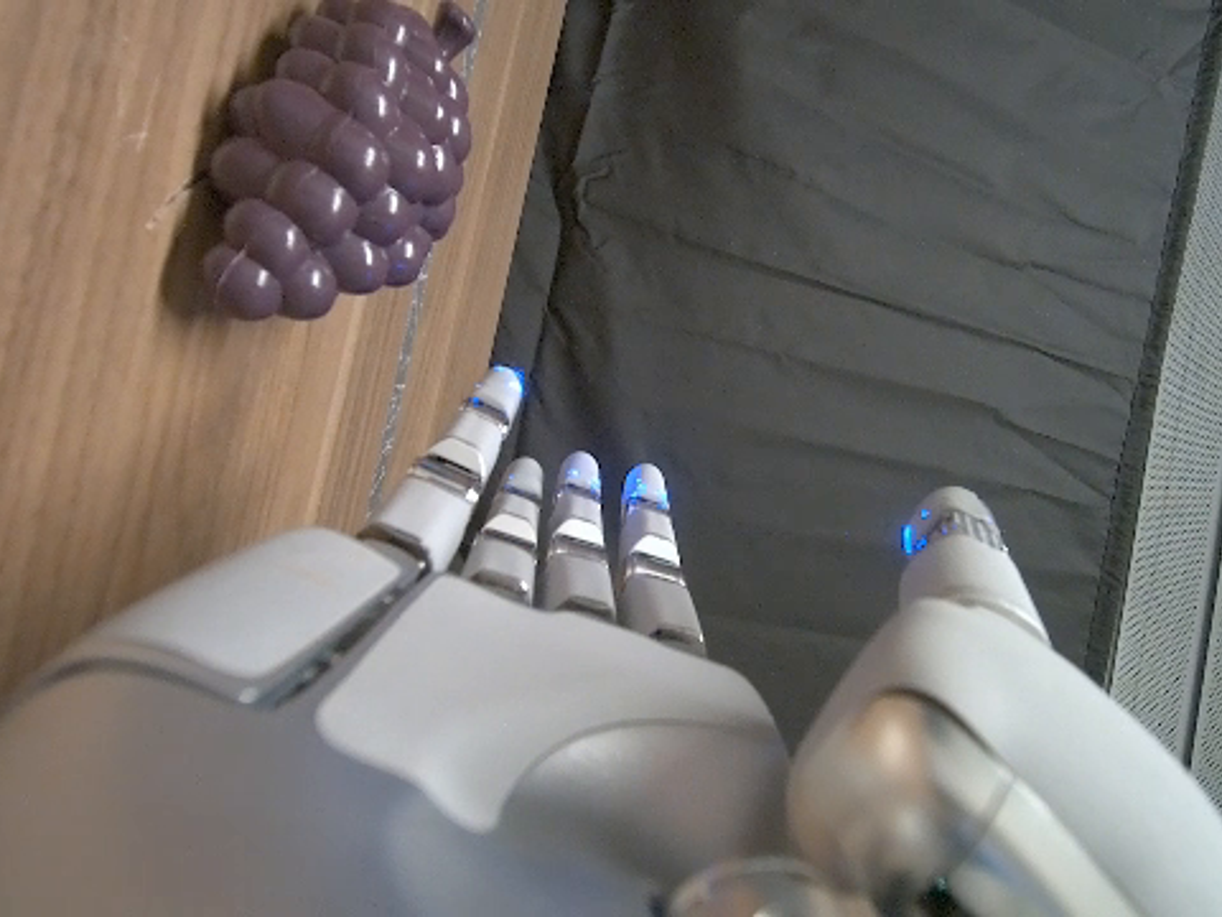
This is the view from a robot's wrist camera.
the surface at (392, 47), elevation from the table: 40mm.
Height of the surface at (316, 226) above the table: 34mm.
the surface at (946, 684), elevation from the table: 158mm.
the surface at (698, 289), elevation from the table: 210mm.
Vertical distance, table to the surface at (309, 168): 31mm.
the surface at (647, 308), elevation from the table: 157mm.
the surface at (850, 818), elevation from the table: 152mm.
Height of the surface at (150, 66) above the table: 0mm.
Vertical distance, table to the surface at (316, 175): 32mm.
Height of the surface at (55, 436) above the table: 0mm.
